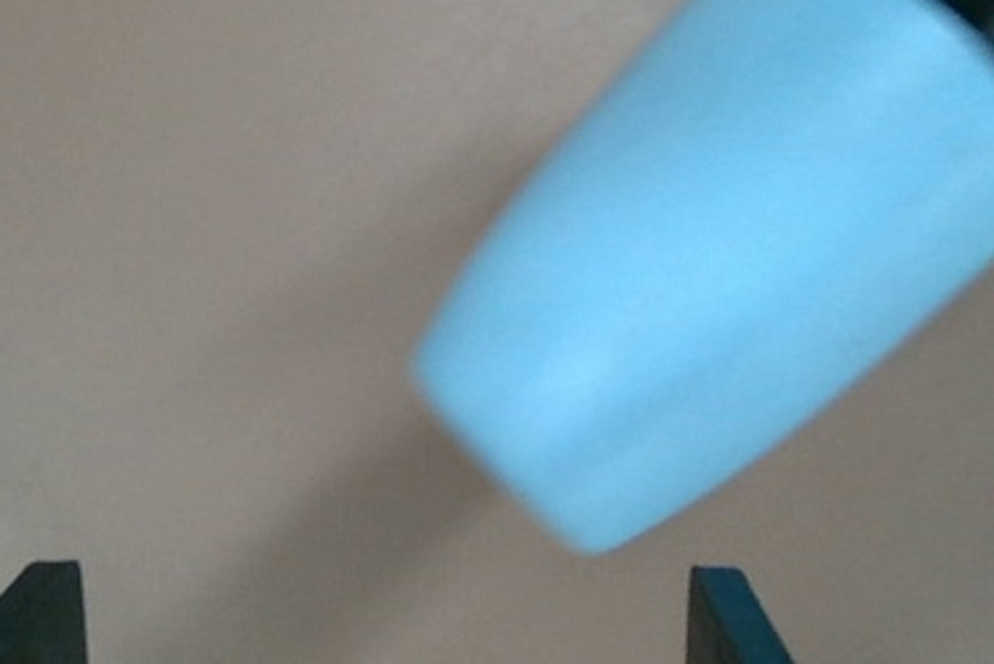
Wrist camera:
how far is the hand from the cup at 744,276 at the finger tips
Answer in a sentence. The separation between the fingertips and the cup at 744,276 measures 0.116 m.
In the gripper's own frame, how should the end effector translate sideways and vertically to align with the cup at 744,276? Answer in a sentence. Aligning the claw with the cup at 744,276 in the gripper's frame takes 0.077 m right and 0.047 m up.
